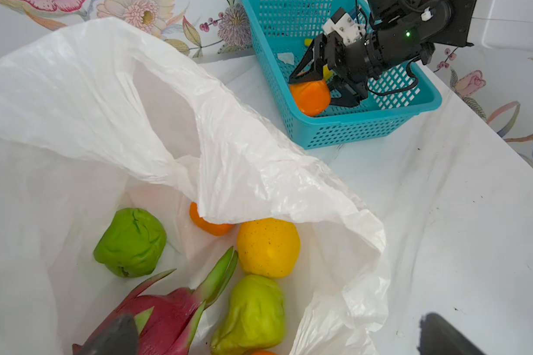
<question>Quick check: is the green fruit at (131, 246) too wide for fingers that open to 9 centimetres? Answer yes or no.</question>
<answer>No.</answer>
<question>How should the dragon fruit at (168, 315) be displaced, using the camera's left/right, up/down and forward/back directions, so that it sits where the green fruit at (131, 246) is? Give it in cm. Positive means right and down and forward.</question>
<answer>[-5.2, -5.2, 3.3]</answer>
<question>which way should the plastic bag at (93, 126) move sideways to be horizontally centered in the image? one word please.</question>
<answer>right</answer>
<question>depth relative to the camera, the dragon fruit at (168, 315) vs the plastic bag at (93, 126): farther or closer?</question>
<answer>farther</answer>
